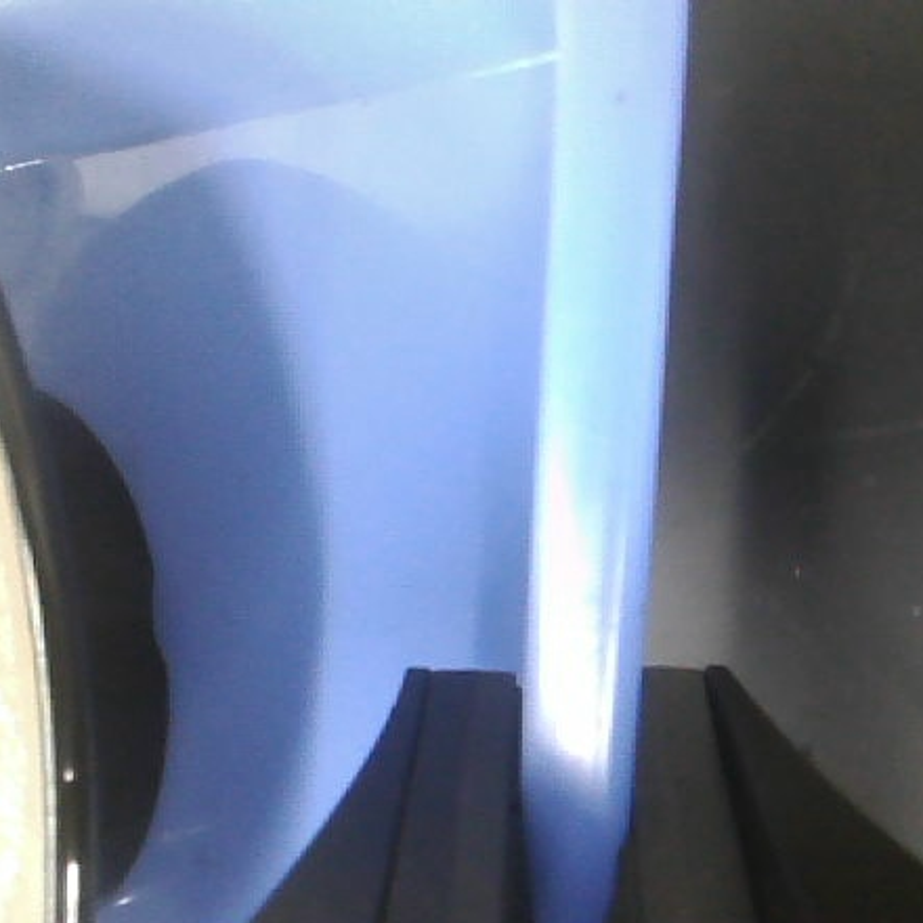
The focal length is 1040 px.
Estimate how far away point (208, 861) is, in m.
0.179
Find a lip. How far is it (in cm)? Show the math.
Location: (600, 313)
Edges: (534, 500), (654, 505)
Size in pixels = sqrt((654 - 534)^2 + (505 - 500)^2) = 120 px
True size: about 1.0 cm
Depth = focal length * true size / size in pixels = 1040 * 1.0 / 120 = 8.7 cm
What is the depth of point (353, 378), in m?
0.175
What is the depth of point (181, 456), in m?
0.193
